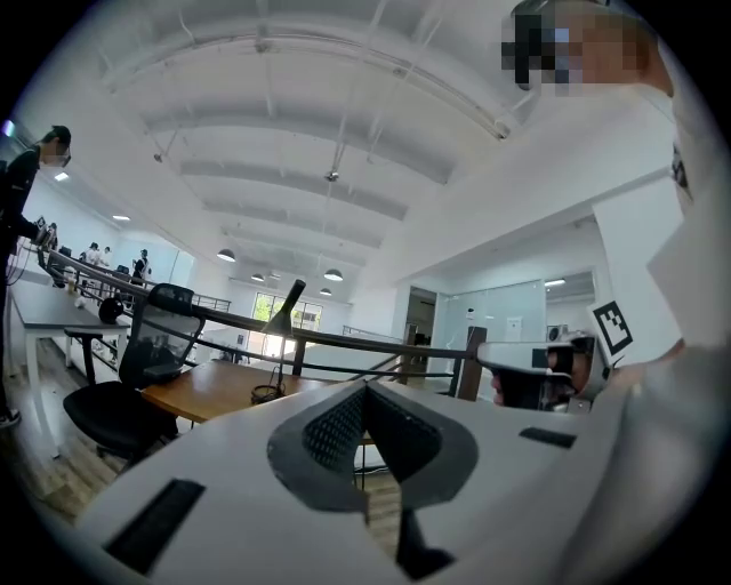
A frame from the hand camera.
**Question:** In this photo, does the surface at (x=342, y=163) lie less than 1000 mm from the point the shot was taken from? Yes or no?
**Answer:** no

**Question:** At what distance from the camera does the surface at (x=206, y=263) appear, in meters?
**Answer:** 4.907 m

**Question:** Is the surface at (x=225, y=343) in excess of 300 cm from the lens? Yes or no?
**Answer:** yes

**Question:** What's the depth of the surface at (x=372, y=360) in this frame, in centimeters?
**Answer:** 279.0 cm

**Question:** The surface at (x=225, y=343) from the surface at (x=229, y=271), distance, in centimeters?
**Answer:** 351.6 cm

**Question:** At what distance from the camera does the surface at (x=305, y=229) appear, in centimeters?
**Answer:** 469.5 cm

